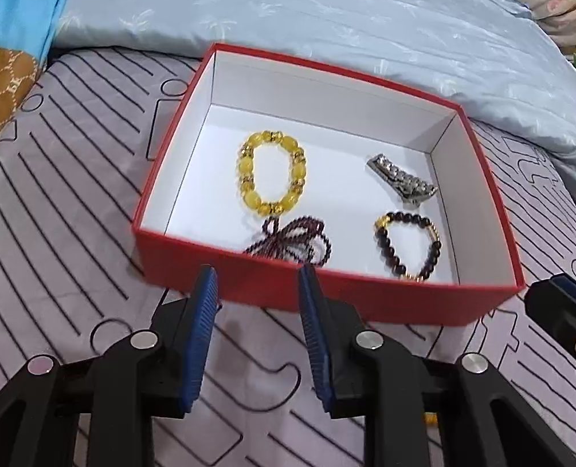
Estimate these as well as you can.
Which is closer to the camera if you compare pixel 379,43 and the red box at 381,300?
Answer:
the red box at 381,300
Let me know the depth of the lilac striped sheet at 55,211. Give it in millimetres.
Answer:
about 206 mm
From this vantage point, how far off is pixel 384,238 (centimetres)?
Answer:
about 25.5 cm
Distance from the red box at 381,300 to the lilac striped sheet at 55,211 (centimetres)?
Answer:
about 21.7 cm
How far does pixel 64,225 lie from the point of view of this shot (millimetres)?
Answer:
about 203 mm
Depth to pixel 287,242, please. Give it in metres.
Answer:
about 0.232 m
